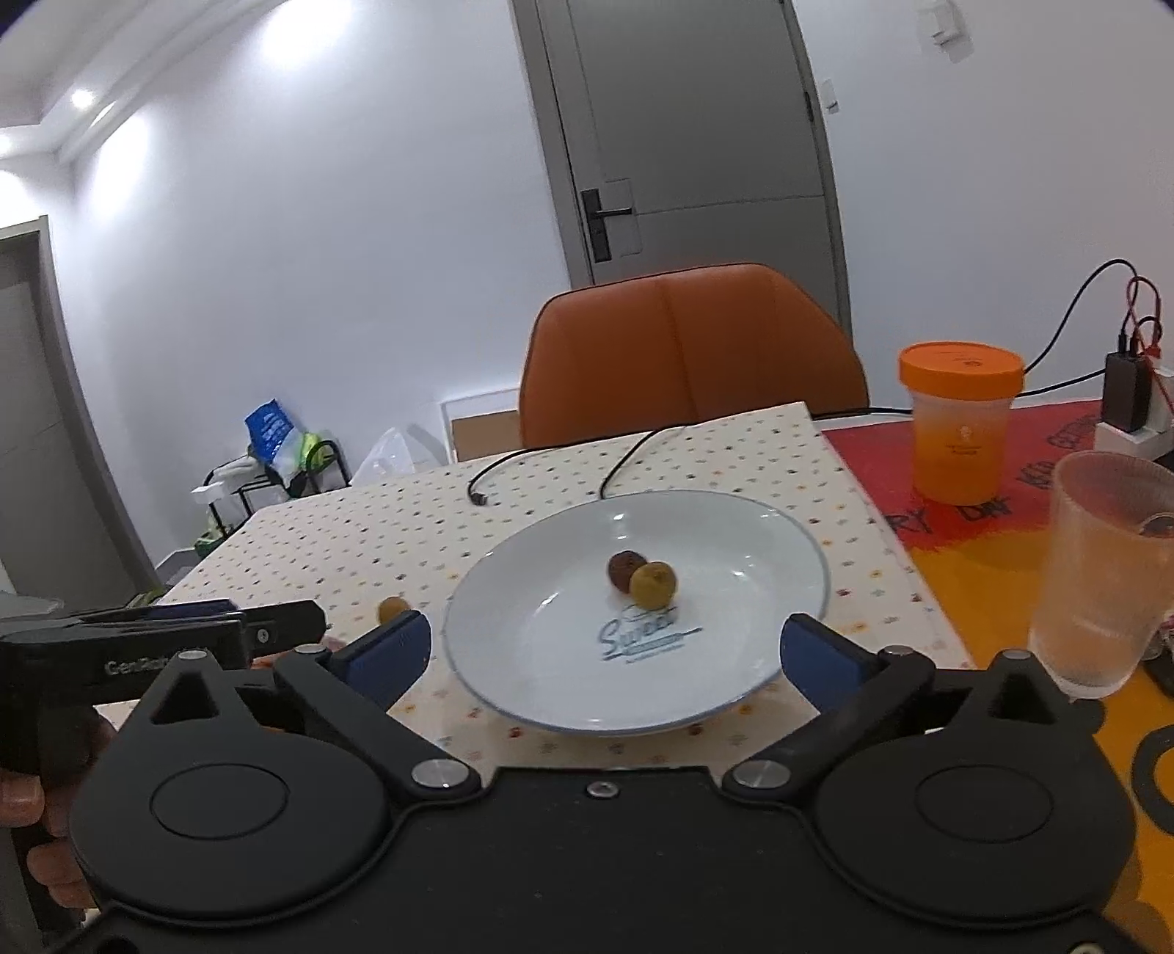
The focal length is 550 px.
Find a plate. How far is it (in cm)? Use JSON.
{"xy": [544, 641], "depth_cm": 30.7}
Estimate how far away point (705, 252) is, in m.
1.576
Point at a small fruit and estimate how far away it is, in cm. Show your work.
Position in the image: (654, 584)
Edges: (653, 562), (653, 610)
Size in the image = 610 - 562 = 48 px
Actual size ~ 2.8 cm
Distance from the camera = focal length * actual size / size in the image = 550 * 2.8 / 48 = 32.1 cm
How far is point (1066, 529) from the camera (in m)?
0.169
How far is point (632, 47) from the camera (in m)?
1.303
